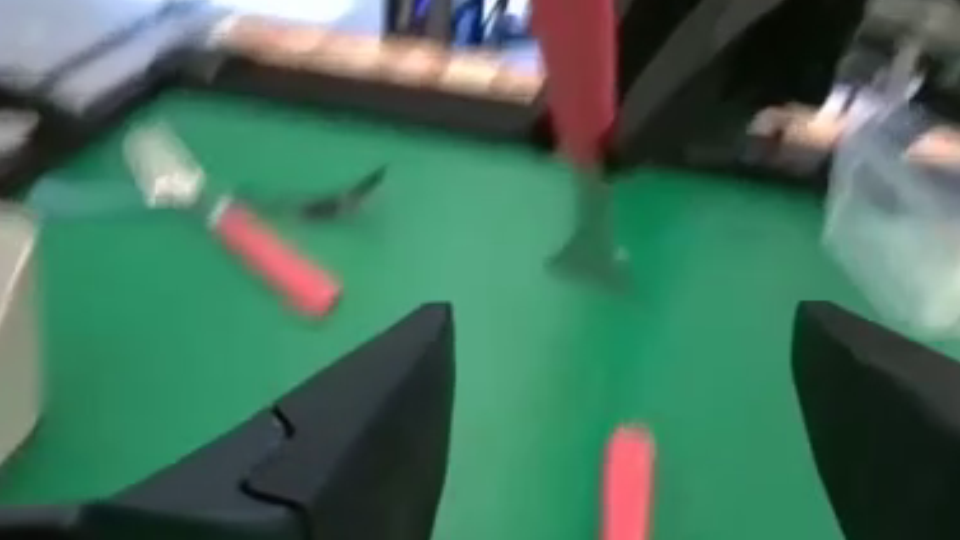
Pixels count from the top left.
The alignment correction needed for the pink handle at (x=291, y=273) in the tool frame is 146mm to the left and 128mm down.
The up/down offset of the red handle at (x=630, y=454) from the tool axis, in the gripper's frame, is 163mm down.
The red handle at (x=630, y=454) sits 251mm from the gripper's fingertips.
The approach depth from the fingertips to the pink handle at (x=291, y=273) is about 292mm.
